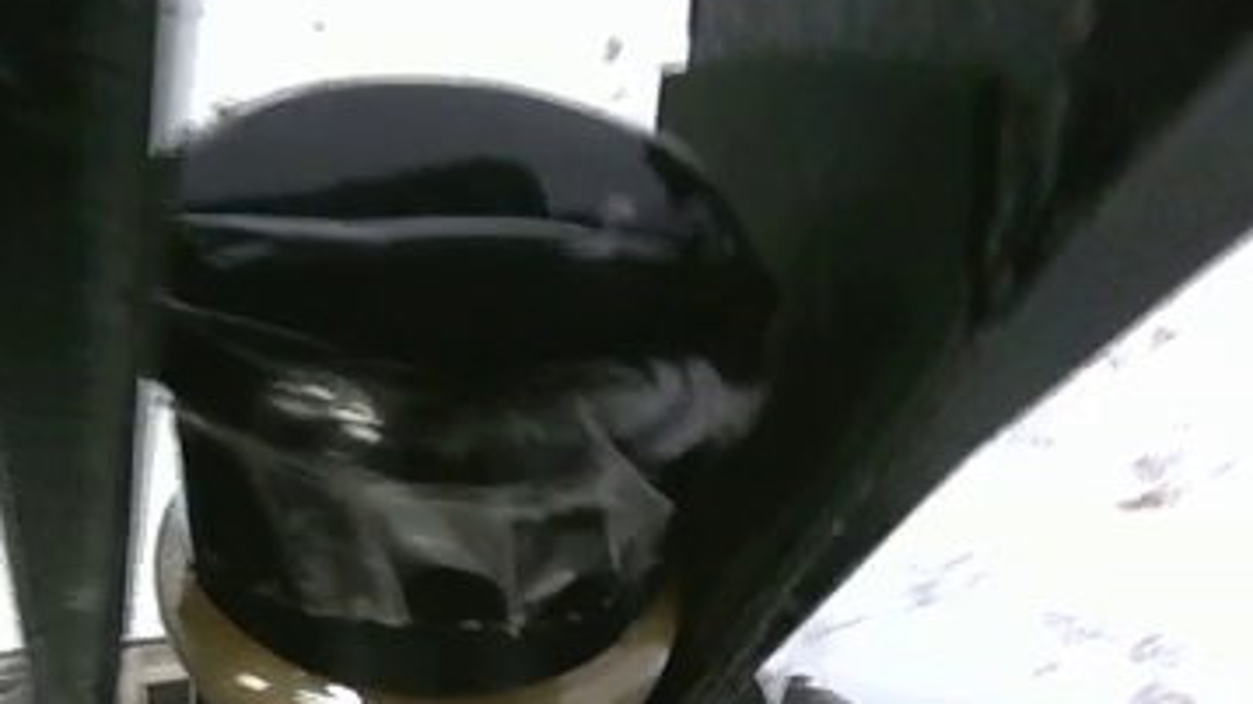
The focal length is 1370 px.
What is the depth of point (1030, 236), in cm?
7.1
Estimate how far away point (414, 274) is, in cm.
7.7
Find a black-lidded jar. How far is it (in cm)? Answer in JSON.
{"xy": [467, 316], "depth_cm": 7.7}
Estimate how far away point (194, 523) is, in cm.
8.8
